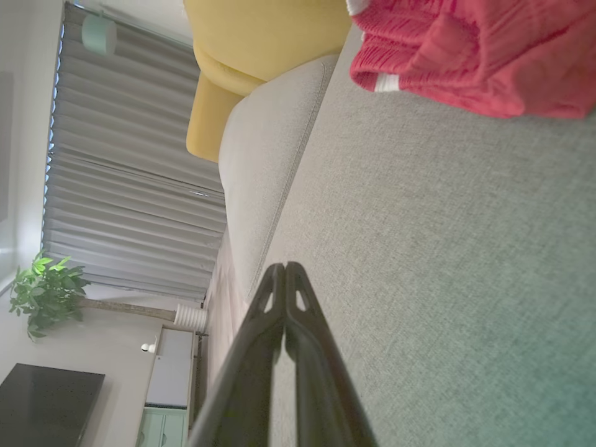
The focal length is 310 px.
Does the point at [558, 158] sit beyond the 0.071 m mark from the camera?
yes

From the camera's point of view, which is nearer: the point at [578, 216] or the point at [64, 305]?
point at [578, 216]

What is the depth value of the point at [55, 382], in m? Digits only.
2.26

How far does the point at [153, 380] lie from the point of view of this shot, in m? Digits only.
2.33

